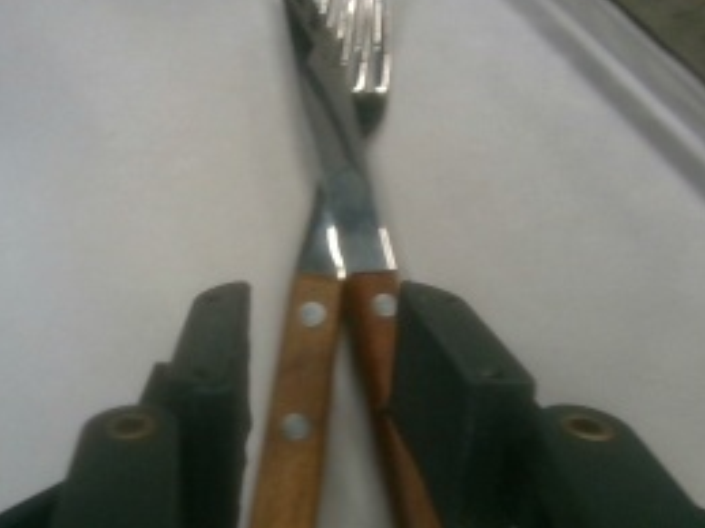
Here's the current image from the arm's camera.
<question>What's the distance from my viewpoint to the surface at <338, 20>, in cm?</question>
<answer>The camera is 19.4 cm from the surface at <338, 20>.</answer>
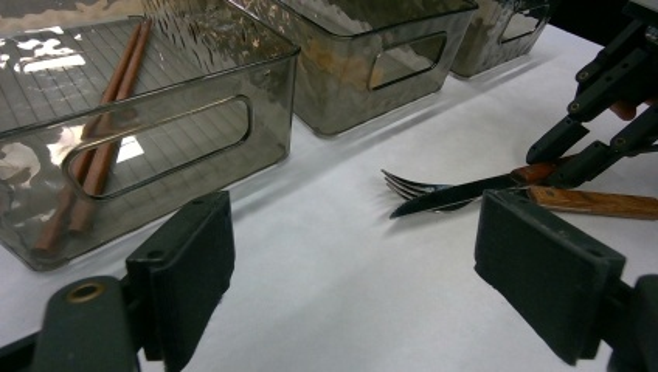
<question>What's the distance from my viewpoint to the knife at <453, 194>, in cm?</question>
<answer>The camera is 21.0 cm from the knife at <453, 194>.</answer>
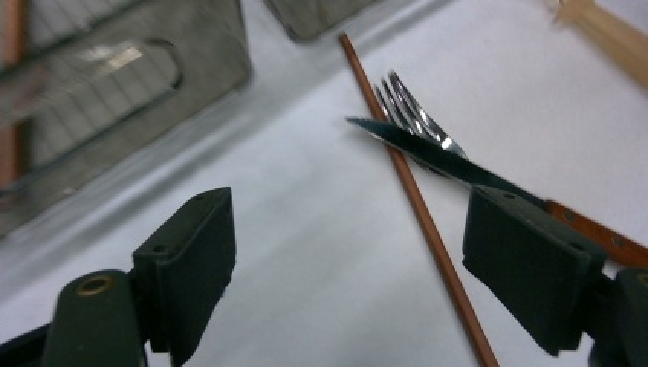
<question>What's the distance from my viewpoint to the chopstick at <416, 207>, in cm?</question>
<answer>The camera is 16.5 cm from the chopstick at <416, 207>.</answer>
